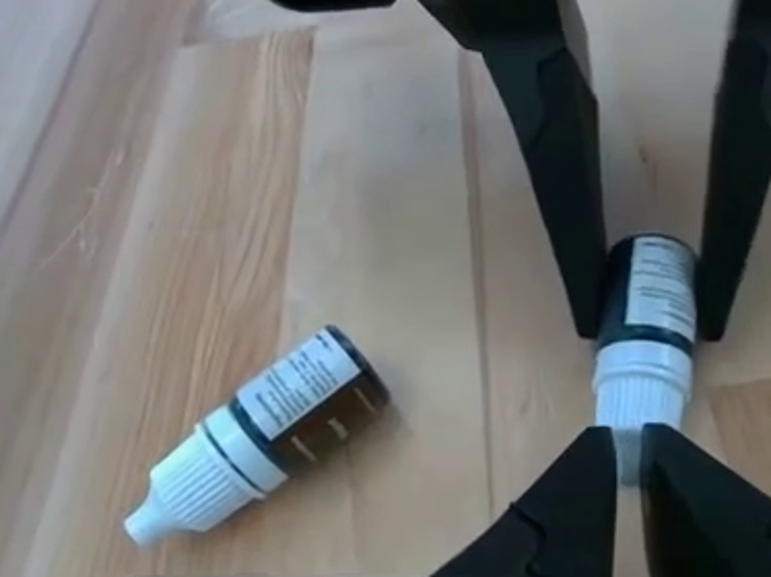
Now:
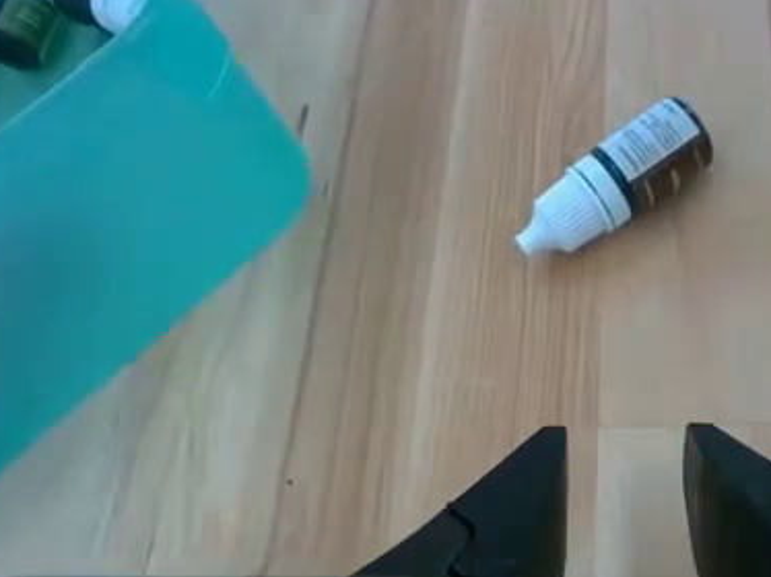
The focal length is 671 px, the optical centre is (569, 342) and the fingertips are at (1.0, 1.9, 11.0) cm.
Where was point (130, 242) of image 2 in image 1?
out of view
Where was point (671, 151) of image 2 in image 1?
[324, 398]
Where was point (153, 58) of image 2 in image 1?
out of view
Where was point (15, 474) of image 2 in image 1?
out of view
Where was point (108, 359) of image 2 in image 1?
out of view
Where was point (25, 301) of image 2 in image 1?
out of view
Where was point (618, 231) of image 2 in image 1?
[273, 494]
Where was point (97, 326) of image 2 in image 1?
out of view
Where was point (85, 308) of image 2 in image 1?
out of view
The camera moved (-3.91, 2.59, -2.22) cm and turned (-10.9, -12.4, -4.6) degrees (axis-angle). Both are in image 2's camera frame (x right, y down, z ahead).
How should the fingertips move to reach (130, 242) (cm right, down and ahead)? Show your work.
In image 1: out of view, so can't triangulate
Depth ≈ 15.6 cm
Right of the camera = (x - centre x) * depth / focal length = (130 - 569) * 15.6 / 671 = -10.2 cm
Down from the camera = (y - centre y) * depth / focal length = (242 - 342) * 15.6 / 671 = -2.3 cm
From the fingertips = (right, down, depth) - fingertips = (-10.2, -2.3, 15.6) - (1.0, 1.9, 11.0) = (-11.2, -4.2, 4.6) cm
If I closed now, would that point be between the fingertips? no
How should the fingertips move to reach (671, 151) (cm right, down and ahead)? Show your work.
In image 1: (324, 398)
Lens distortion: small
Without the rotation = (324, 398) rotated by (10.9, 12.4, 4.6) degrees = (480, 257)
Parallax in x = 480 - 671 = -191 px
Pixels from centre = 480 - 569 = -89 px
Depth = (focal length * move right - pixels from centre * move ahead) / parallax = (671 * (-3.91) - (-89) * (-2.22)) / (-191) = (-2623.61 - 197.58) / (-191) = -2821.19 / (-191) = 14.8 cm
Right of the camera = (x - centre x) * depth / focal length = (671 - 569) * 14.8 / 671 = 2.2 cm
Down from the camera = (y - centre y) * depth / focal length = (151 - 342) * 14.8 / 671 = -4.2 cm
From the fingertips = (right, down, depth) - fingertips = (2.2, -4.2, 14.8) - (1.0, 1.9, 11.0) = (1.2, -6.1, 3.8) cm
If I closed now, would that point be between the fingertips? no
